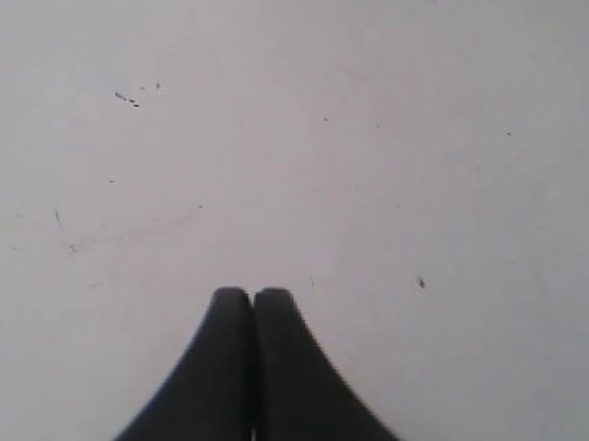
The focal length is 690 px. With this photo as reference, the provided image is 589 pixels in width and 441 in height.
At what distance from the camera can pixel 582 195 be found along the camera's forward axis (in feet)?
0.979

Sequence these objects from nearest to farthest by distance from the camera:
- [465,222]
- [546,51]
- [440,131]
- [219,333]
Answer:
1. [219,333]
2. [465,222]
3. [440,131]
4. [546,51]

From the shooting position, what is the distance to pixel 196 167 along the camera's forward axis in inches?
11.04

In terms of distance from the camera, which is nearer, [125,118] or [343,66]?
[125,118]

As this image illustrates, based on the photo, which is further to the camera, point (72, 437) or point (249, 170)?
point (249, 170)

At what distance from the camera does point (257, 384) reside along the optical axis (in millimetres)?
93

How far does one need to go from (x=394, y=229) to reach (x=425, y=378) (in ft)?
0.199

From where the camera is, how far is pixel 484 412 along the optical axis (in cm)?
23.2

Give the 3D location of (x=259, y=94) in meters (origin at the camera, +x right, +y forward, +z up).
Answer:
(-0.016, 0.313, 0.058)

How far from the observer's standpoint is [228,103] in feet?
1.008

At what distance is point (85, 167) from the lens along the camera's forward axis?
273 millimetres

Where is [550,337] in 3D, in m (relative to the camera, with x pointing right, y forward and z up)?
(0.087, 0.252, -0.040)

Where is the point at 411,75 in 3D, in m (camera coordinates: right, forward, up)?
(0.056, 0.335, 0.070)

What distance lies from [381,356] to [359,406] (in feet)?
0.517

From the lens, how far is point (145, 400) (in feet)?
0.717

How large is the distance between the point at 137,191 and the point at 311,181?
7.1 centimetres

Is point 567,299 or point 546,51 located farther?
point 546,51

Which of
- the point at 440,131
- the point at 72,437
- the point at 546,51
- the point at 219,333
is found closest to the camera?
the point at 219,333

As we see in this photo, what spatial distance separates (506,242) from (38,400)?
0.178 meters

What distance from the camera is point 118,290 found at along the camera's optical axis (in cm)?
24.0

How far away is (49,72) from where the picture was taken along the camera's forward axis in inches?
12.03

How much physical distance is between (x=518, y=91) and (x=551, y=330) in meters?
0.129

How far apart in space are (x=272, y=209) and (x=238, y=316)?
6.61 inches
